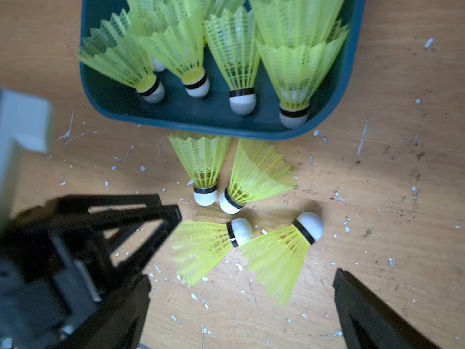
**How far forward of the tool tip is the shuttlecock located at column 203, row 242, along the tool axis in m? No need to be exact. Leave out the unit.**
0.09

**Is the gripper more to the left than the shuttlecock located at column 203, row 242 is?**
Nope.

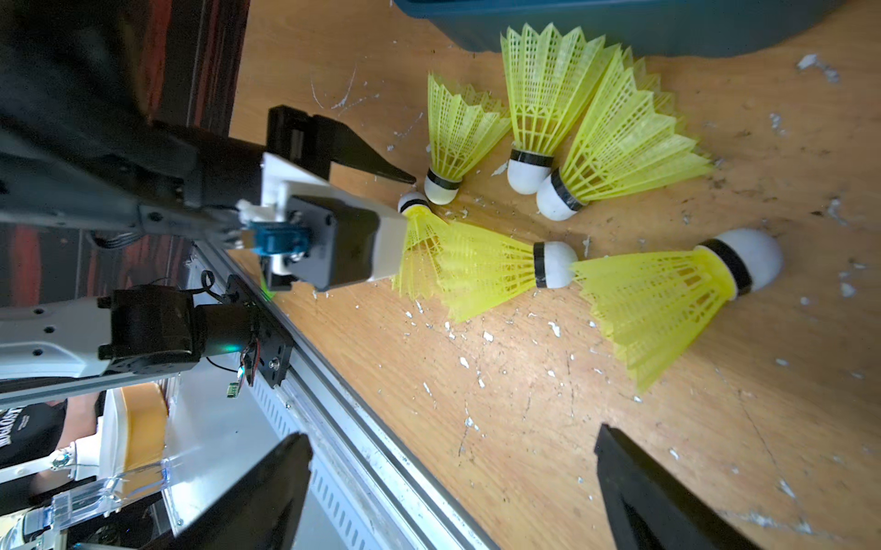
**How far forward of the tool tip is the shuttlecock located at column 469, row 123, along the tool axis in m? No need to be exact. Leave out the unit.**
0.15

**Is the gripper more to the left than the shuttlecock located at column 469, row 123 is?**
Yep.

